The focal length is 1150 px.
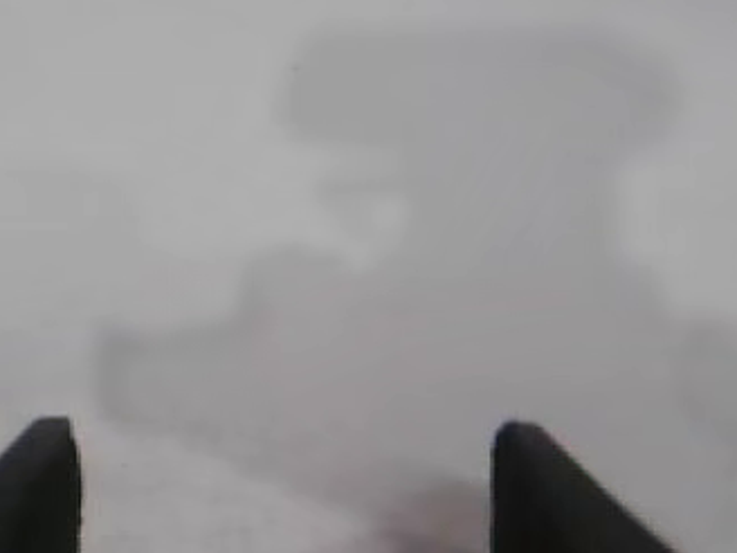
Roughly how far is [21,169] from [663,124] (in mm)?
164

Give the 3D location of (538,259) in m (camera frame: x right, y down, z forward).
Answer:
(0.041, -0.004, 0.285)

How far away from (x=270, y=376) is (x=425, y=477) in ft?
0.150

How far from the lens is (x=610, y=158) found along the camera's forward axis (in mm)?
282

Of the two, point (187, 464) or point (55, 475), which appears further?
point (187, 464)

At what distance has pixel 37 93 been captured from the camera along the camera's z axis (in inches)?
11.72

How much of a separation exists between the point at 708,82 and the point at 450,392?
9.7 centimetres

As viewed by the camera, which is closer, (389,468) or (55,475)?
(55,475)

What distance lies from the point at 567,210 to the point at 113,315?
118mm

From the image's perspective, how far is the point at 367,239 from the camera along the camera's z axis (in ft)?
0.950

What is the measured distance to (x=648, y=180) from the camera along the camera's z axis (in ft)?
0.923

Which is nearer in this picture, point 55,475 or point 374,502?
point 55,475

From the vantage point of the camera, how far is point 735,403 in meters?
0.282

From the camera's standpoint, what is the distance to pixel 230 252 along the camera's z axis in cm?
29.4

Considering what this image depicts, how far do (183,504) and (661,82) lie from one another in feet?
0.521

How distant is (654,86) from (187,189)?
0.388 feet

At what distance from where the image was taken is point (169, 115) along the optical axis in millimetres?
294

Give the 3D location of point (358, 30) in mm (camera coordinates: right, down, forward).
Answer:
(-2, -62, 288)

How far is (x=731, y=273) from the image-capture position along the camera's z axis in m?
0.280

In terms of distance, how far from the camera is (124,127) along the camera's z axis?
11.63 inches

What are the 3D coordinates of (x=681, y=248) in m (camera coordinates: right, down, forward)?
(0.074, -0.007, 0.281)
